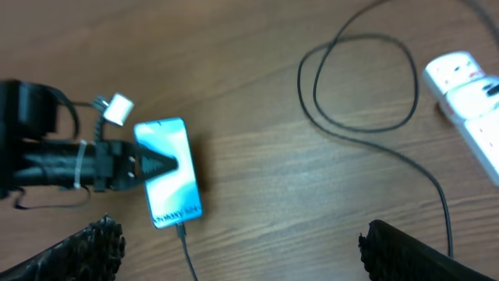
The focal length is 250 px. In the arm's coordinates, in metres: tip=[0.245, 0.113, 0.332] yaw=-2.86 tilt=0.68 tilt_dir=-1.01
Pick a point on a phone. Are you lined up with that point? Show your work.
Phone: pixel (172, 190)
Going straight down, the gripper lands at: (293, 204)
Offset right in the picture ~ -0.172 m
Offset up in the picture ~ 0.021 m
Picture right, in the arm's axes = (cos(yaw), sin(yaw)) = (cos(-2.86), sin(-2.86)) = (-0.961, -0.278)
Picture up, in the arm's axes = (-sin(yaw), cos(yaw)) = (0.278, -0.961)
Move = offset right * picture right + offset up * picture up = -0.172 * (-0.961, -0.278) + 0.021 * (0.278, -0.961) = (0.171, 0.028) m
Target = tip + move = (0.245, 0.113) + (0.171, 0.028) = (0.416, 0.141) m
Length of the move = sqrt(0.171**2 + 0.028**2) = 0.173 m
Lined up (within 0.02 m)? 0.173 >= 0.02, so no
